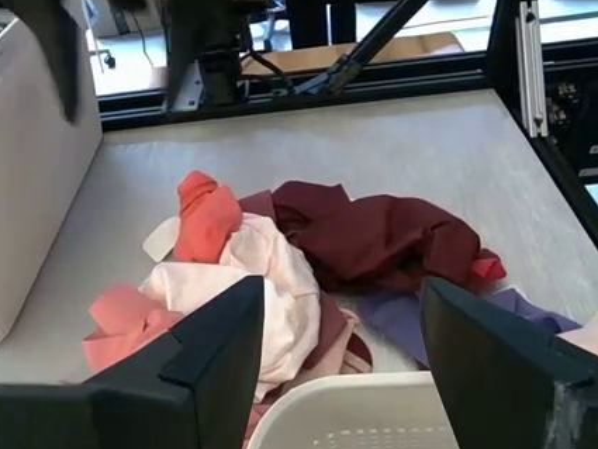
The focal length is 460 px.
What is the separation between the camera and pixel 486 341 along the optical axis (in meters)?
0.075

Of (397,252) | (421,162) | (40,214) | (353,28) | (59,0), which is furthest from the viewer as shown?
(353,28)

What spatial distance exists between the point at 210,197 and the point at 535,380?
0.362 meters

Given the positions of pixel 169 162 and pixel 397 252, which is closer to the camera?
pixel 397 252

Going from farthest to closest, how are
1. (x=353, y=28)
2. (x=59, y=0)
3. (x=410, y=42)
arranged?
(x=353, y=28) > (x=410, y=42) > (x=59, y=0)

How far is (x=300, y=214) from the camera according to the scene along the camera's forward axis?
0.406m

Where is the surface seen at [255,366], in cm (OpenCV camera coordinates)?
(-0.9, 2.9, 9.4)

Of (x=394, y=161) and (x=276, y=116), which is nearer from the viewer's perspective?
(x=394, y=161)

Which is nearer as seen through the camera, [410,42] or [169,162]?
[169,162]

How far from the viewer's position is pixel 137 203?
0.507m

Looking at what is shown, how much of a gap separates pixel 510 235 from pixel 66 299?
1.378 feet

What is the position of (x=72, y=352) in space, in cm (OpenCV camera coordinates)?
(-19.3, 10.9, 38.2)

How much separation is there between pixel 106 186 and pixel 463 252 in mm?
402

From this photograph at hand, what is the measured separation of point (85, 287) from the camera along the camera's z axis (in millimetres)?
431

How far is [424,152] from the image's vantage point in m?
0.522

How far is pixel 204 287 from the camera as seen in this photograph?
0.336m

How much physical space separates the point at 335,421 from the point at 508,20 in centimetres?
54.9

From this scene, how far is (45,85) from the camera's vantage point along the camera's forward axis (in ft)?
1.371

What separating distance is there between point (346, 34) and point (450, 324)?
2.857ft

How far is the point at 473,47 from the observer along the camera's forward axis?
674mm

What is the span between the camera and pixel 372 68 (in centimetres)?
63.4

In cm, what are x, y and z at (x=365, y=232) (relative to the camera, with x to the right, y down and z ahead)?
(5.2, 0.7, 36.6)

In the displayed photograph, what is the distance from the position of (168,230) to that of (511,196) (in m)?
0.350
